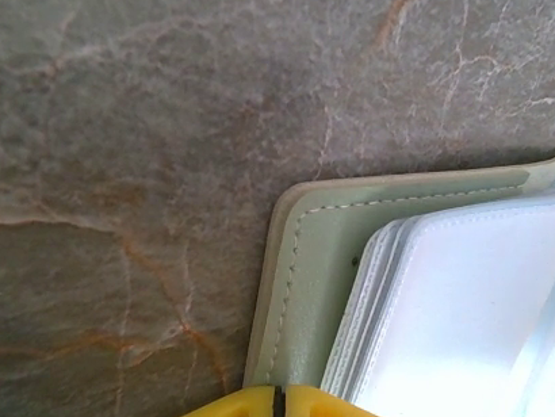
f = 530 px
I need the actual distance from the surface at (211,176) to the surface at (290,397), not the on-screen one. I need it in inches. Around 1.5 inches.
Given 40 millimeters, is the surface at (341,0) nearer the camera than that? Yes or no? No.
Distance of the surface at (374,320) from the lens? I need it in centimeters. Around 9.1 centimeters.
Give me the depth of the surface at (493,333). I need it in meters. Around 0.120 meters.
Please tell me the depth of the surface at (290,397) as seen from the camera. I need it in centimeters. Around 8.3 centimeters.
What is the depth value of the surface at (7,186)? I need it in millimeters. Around 54 millimeters.
